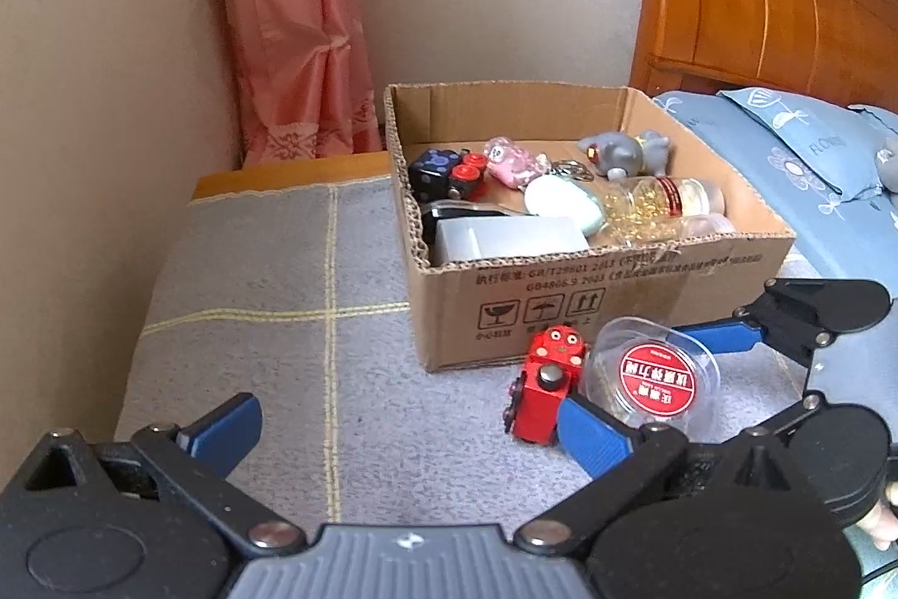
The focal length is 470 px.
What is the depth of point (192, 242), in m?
0.336
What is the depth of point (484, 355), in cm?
24.8
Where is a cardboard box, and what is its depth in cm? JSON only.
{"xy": [475, 312], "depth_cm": 22.2}
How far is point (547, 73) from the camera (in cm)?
107.0
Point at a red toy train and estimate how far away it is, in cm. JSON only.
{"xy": [551, 374], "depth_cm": 18.8}
